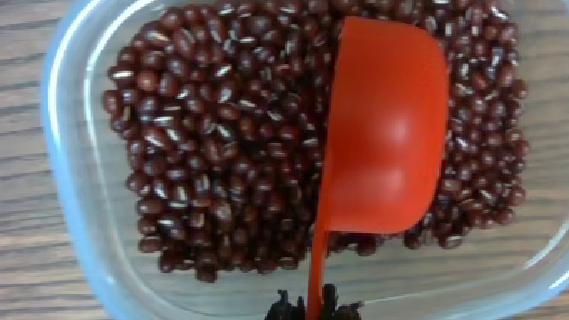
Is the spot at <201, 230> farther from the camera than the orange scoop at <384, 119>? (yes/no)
yes

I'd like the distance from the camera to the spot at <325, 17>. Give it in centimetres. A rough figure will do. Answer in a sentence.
Seen from the camera, the spot at <325, 17> lies at a depth of 15 cm.

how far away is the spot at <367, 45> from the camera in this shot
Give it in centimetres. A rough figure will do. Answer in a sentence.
The distance from the camera to the spot at <367, 45> is 12 cm.

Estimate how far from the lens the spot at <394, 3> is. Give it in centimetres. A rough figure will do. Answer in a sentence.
The spot at <394, 3> has a depth from the camera of 15 cm.

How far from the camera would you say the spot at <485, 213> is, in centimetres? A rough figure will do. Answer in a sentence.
From where the picture was taken, the spot at <485, 213> is about 17 cm away.

